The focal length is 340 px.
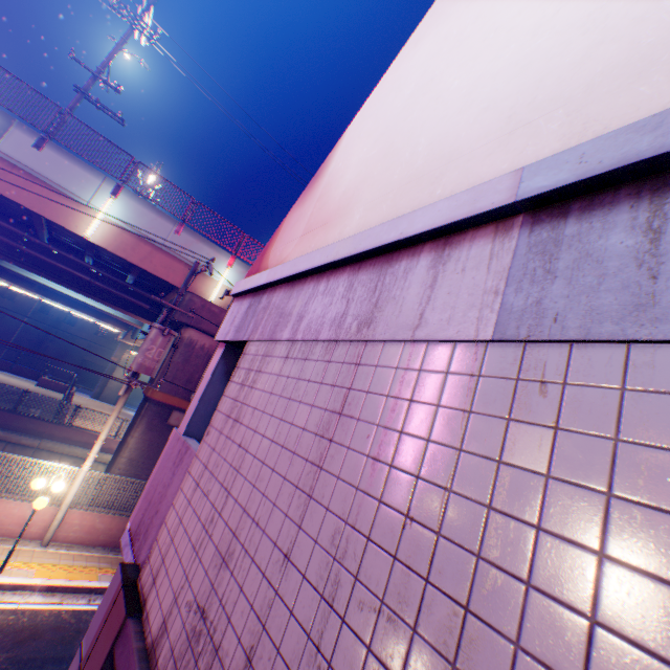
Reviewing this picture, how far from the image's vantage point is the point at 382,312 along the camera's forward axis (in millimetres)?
1813

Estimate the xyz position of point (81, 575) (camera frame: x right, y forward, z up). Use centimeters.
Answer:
(-705, 930, -667)

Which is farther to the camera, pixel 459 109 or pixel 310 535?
pixel 459 109

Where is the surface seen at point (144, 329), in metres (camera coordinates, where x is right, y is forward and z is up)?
(-11.21, 19.77, 0.34)

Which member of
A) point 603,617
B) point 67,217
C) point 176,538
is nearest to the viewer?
point 603,617

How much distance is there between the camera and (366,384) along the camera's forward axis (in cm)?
167

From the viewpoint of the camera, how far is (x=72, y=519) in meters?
10.5

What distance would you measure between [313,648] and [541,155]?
7.26 feet

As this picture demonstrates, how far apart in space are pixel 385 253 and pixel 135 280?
1658cm

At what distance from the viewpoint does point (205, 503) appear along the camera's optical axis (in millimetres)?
2396

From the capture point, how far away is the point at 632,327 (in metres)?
0.93

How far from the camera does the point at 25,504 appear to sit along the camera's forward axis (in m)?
9.88

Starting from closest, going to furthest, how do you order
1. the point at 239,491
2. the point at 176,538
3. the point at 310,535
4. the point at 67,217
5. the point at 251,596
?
the point at 310,535 → the point at 251,596 → the point at 239,491 → the point at 176,538 → the point at 67,217

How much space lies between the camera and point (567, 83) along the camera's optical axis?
61.7 inches

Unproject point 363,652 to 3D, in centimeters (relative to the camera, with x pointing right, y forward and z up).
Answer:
(9, 110, -104)

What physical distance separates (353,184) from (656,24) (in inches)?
79.3

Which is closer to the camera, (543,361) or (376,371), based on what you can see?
(543,361)

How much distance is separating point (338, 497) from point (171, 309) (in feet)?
39.8

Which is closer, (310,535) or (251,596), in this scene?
(310,535)

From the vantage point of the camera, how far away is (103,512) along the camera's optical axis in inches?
425

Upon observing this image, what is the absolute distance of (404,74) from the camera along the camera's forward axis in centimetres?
329

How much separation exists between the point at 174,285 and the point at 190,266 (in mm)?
1072

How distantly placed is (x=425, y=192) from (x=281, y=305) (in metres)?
1.50
